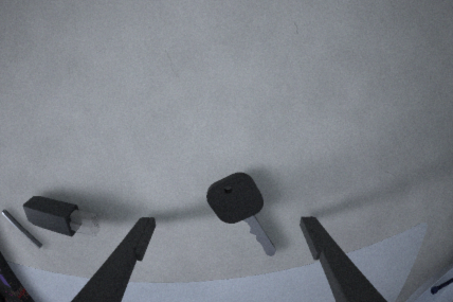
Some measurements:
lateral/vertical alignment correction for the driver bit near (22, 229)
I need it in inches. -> left: 6.1; down: 1.0
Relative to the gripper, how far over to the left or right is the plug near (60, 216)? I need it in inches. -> left: 3.6
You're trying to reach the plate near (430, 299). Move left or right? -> right
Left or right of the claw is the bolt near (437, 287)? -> right
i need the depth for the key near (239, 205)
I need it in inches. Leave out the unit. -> 4.2
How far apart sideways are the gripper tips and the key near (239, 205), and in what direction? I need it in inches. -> right: 0.2
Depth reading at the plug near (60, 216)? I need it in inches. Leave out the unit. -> 3.9
